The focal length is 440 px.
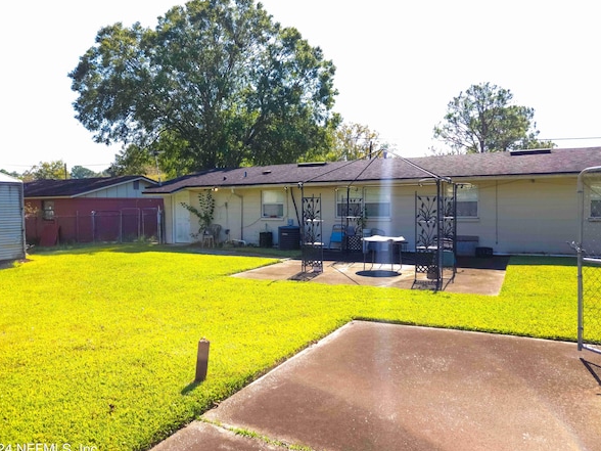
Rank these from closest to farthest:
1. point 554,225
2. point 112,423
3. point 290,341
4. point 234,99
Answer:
point 112,423 → point 290,341 → point 554,225 → point 234,99

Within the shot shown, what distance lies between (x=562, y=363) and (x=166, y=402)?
416cm

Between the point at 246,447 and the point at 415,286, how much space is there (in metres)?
6.47

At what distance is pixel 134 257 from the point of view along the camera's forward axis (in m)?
14.6

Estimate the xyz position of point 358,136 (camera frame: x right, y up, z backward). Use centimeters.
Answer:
(572, 882, -4383)

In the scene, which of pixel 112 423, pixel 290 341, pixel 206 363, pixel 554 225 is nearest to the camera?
pixel 112 423

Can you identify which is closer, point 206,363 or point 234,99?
point 206,363

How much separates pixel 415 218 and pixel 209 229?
854 centimetres

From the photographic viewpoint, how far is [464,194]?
14.5m

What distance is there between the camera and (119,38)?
28929mm

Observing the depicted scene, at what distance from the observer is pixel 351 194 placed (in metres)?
16.1

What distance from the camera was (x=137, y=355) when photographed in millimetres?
5153

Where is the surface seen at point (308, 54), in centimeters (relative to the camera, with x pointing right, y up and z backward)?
(55, 1237, -3200)

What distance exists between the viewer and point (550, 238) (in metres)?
13.4

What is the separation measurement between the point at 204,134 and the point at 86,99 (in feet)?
25.7

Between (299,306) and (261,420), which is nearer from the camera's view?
(261,420)

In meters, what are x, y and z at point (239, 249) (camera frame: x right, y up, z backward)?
(-2.33, -0.90, -16.87)

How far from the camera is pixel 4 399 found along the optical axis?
405 cm

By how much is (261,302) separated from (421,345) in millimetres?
3179

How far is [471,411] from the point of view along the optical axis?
381cm

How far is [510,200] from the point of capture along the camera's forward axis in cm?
1382

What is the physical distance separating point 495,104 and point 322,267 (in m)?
36.2

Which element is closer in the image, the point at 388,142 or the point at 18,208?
the point at 18,208
